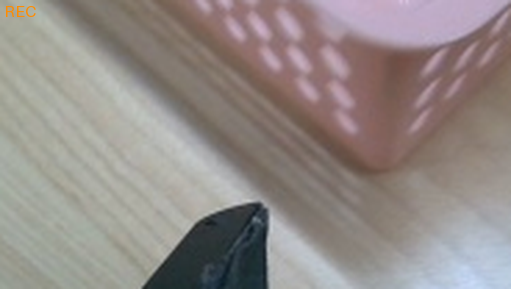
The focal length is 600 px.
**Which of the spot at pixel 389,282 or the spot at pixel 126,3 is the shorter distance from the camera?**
The spot at pixel 389,282

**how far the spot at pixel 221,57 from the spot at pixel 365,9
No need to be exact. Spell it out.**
One hundred seven millimetres

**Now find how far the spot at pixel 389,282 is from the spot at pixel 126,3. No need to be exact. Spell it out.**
One hundred thirty-two millimetres

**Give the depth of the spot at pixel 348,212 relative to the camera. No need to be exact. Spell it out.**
One hundred seventy-nine millimetres

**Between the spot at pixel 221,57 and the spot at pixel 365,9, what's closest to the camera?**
The spot at pixel 365,9

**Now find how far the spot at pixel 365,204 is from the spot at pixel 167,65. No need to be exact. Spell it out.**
Eighty-one millimetres

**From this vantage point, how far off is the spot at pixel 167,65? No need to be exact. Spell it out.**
Two hundred thirteen millimetres

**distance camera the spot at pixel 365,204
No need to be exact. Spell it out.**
One hundred seventy-nine millimetres

